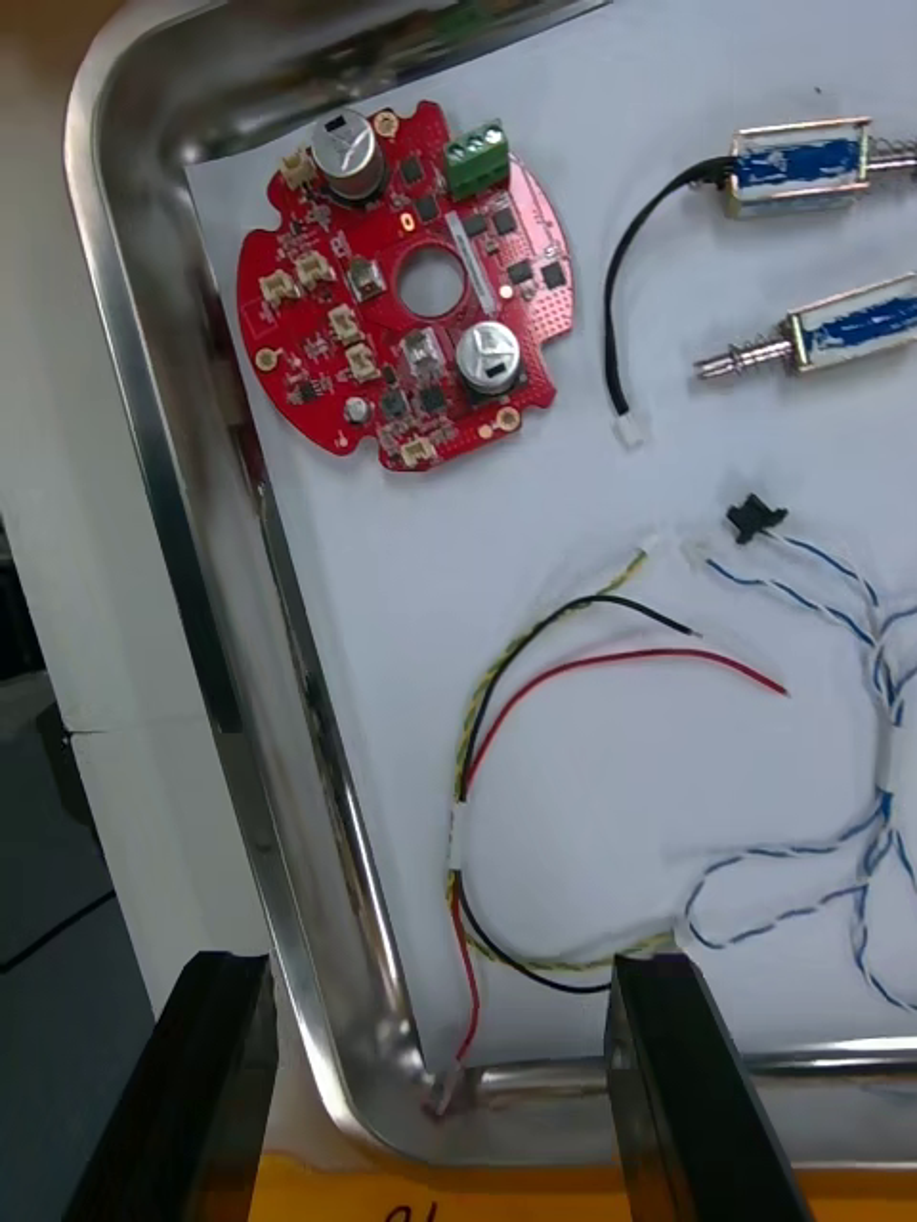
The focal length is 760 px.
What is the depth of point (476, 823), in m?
0.237
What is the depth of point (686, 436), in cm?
20.2
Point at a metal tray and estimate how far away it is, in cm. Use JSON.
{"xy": [153, 90], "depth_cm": 19.4}
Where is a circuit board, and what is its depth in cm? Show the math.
Pixel: (323, 316)
Edge pixels: (252, 365), (557, 220)
Apparent span = sqrt((557 - 252)^2 + (365 - 220)^2) = 338 px
True span: about 9.0 cm
Distance = focal length * true span / apparent span = 760 * 9.0 / 338 = 20.2 cm
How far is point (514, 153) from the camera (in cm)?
19.6
